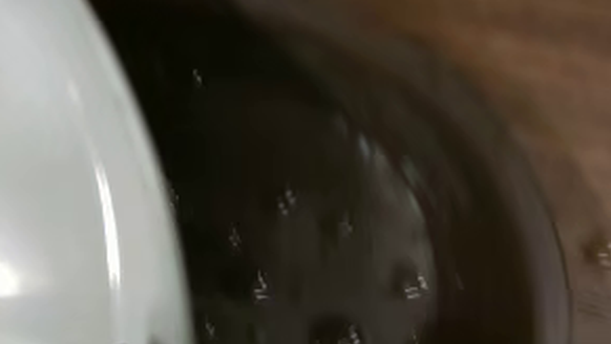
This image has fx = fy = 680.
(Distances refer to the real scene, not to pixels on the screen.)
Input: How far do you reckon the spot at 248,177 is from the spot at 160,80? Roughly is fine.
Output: 0.02 meters
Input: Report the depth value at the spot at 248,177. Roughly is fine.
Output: 0.11 meters
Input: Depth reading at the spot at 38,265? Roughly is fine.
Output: 0.11 meters
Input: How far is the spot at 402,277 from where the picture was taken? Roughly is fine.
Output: 0.11 meters
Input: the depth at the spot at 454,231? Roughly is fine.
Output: 0.11 meters
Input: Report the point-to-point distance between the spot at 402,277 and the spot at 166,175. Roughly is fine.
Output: 0.04 meters
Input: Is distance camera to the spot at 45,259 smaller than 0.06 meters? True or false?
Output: false
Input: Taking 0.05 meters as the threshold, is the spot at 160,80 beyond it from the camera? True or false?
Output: true
